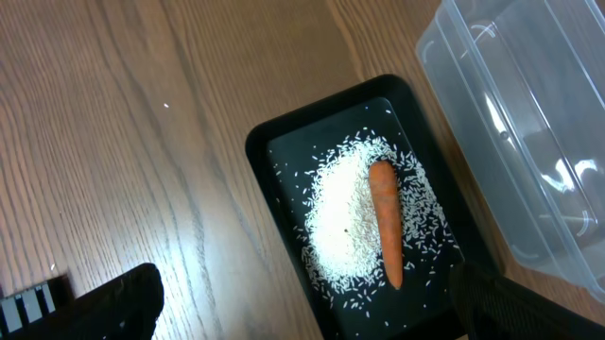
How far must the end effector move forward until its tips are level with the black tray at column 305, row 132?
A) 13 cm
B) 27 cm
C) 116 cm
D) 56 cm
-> B
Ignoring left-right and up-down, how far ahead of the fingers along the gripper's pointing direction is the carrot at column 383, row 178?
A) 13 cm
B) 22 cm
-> B
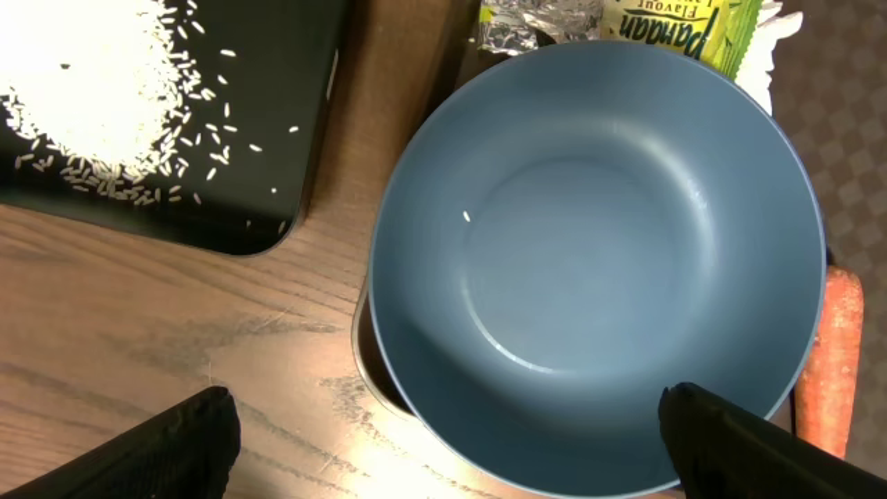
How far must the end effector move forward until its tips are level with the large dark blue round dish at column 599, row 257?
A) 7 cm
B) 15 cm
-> B
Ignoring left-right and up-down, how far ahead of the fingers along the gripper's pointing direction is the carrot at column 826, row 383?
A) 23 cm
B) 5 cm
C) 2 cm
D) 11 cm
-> D
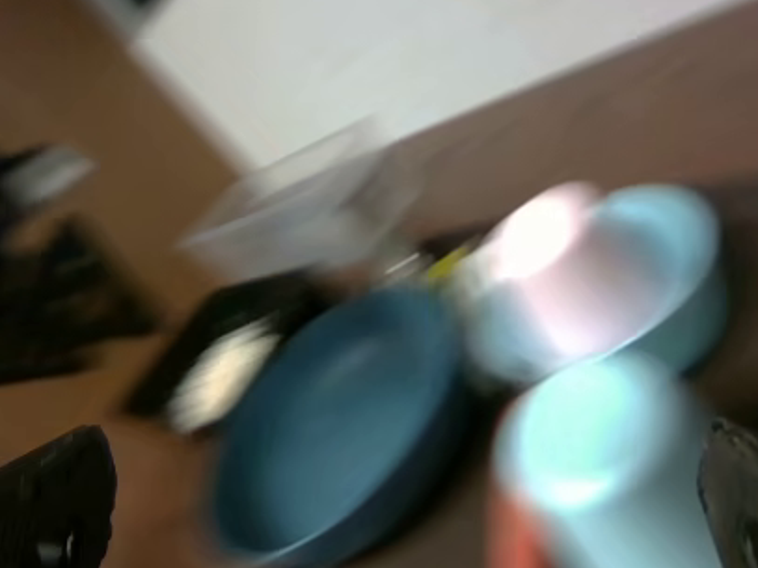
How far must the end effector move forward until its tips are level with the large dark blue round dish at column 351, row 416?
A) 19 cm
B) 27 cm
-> B
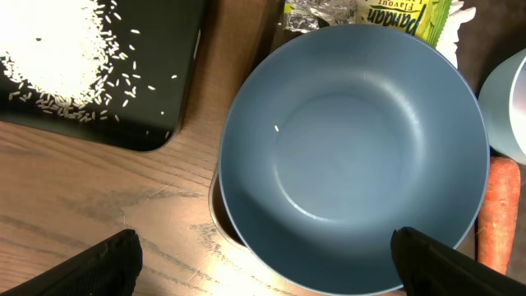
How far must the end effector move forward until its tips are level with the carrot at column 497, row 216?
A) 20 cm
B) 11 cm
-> B
